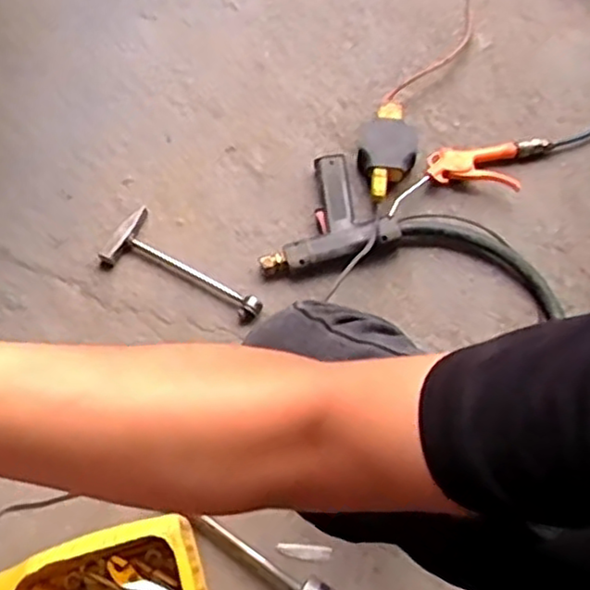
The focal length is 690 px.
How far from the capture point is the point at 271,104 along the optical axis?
1.08 m

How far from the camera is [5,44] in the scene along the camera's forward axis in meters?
1.13

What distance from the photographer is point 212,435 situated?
0.32 m

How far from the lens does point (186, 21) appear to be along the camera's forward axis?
3.717 feet

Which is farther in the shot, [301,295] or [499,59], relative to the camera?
[499,59]

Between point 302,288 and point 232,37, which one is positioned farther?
point 232,37

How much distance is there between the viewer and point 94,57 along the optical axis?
1125 mm

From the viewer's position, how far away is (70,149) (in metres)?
1.06

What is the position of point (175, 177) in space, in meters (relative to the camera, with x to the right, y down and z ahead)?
(-0.183, -0.180, 1.051)

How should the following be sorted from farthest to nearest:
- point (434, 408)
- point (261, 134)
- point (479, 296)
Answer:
point (261, 134) → point (479, 296) → point (434, 408)

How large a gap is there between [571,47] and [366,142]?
1.264ft

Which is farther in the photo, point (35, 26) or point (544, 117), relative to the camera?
point (35, 26)

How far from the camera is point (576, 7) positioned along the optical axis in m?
1.11

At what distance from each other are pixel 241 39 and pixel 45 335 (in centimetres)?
57.4

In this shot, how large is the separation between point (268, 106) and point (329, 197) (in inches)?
7.67

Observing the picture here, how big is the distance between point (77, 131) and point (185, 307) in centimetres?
35.4

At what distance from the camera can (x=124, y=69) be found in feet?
3.65

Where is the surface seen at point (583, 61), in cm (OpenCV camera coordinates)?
(45.8, -37.0, 109.6)

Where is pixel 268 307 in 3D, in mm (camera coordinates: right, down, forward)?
(-37, 16, 959)

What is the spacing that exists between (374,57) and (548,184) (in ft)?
1.12

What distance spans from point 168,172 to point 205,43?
0.24 metres

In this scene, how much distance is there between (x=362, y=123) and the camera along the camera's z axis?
103.8 centimetres

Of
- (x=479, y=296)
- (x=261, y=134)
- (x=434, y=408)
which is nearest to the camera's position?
(x=434, y=408)
